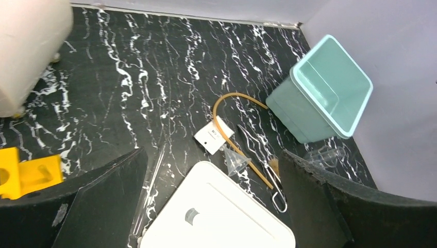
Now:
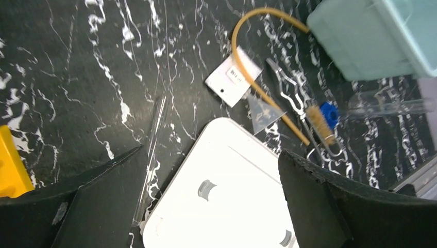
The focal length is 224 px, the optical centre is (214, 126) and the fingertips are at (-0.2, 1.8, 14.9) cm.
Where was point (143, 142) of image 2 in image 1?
[148, 175]
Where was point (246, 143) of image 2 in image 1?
[223, 183]
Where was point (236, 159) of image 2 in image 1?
[215, 194]
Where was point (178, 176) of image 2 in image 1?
[170, 201]
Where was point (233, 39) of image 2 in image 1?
[214, 110]
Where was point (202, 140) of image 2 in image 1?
[189, 176]
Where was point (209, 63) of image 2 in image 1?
[197, 125]
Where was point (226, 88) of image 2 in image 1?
[208, 141]
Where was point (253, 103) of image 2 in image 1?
[228, 153]
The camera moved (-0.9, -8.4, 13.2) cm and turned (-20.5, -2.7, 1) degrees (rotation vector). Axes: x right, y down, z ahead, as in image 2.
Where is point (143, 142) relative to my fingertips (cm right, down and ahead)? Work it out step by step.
In image 1: (148, 175)
Lens distortion: small
Without the rotation = (148, 175) rotated by (20.5, 2.7, -1) degrees = (160, 95)
Disparity in y = 95 - 142 = -47 px
Pixels from centre = 95 - 126 = -31 px
Depth = (focal length · move down - pixels from centre · move ahead) / disparity = (224 · (-8.4) - (-31) · 13.2) / (-47) = (-1881.6 - (-409.2)) / (-47) = -1472.4 / (-47) = 31.3 cm
Right of the camera = (x - centre x) · depth / focal length = (143 - 214) · 31.3 / 224 = -9.9 cm
Down from the camera = (y - centre y) · depth / focal length = (142 - 126) · 31.3 / 224 = 2.2 cm
Offset = (right, down, depth) - fingertips = (-9.9, 2.2, 31.3) - (-0.2, 1.8, 14.9) = (-9.7, 0.4, 16.4) cm
If I closed now, would that point be between the fingertips? no
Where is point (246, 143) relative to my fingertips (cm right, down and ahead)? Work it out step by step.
In image 1: (223, 183)
Lens distortion: small
Without the rotation = (223, 183) rotated by (20.5, 2.7, -1) degrees = (234, 101)
Disparity in y = 101 - 143 = -42 px
Pixels from centre = 101 - 126 = -25 px
Depth = (focal length · move down - pixels from centre · move ahead) / disparity = (224 · (-8.4) - (-25) · 13.2) / (-42) = (-1881.6 - (-330)) / (-42) = -1551.6 / (-42) = 36.9 cm
Right of the camera = (x - centre x) · depth / focal length = (246 - 214) · 36.9 / 224 = 5.3 cm
Down from the camera = (y - centre y) · depth / focal length = (143 - 126) · 36.9 / 224 = 2.8 cm
Offset = (right, down, depth) - fingertips = (5.3, 2.8, 36.9) - (-0.2, 1.8, 14.9) = (5.5, 1.0, 22.0) cm
If I closed now, would that point be between the fingertips? no
